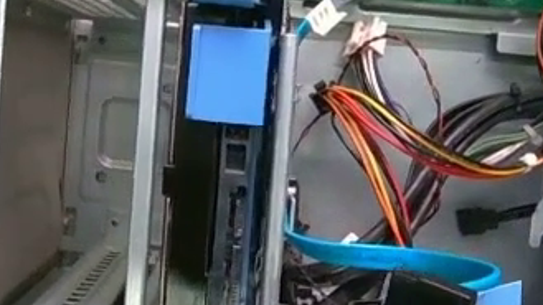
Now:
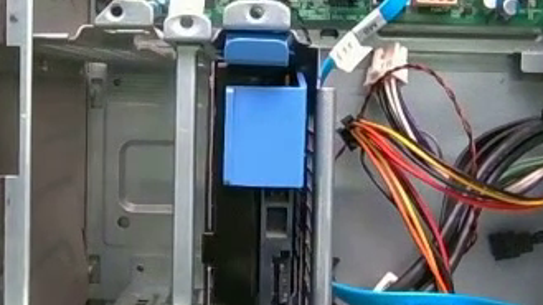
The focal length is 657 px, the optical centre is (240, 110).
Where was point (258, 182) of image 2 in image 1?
[219, 117]
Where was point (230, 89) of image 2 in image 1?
[197, 27]
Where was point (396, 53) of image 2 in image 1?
[375, 26]
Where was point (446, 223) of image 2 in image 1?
[410, 188]
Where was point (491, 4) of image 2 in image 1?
out of view
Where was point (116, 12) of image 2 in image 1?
out of view
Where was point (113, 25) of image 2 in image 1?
out of view
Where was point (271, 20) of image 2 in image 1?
out of view
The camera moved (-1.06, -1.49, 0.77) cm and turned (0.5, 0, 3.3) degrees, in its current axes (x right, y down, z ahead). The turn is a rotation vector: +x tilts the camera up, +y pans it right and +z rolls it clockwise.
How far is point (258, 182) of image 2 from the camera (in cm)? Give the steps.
In image 1: (219, 117)
Lens distortion: small
Corrected for the turn = (219, 117) rotated by (-0.5, 0, -3.3) degrees = (220, 124)
Parallax in y = 124 − 182 = -58 px
Pixels from centre = 124 − 110 = 14 px
Depth = (focal length × move down − pixels from centre × move ahead) ÷ parallax = (657 × (-1.49) − 14 × 0.77) ÷ (-58) = (-978.93 − 10.78) ÷ (-58) = -989.71 ÷ (-58) = 17.1 cm
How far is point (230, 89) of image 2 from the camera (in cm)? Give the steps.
In image 1: (197, 27)
Lens distortion: small
Corrected for the turn = (197, 27) rotated by (-0.5, 0, -3.3) degrees = (193, 35)
Parallax in y = 35 − 89 = -54 px
Pixels from centre = 35 − 110 = -75 px
Depth = (focal length × move down − pixels from centre × move ahead) ÷ parallax = (657 × (-1.49) − (-75) × 0.77) ÷ (-54) = (-978.93 − (-57.75)) ÷ (-54) = -921.18 ÷ (-54) = 17.1 cm
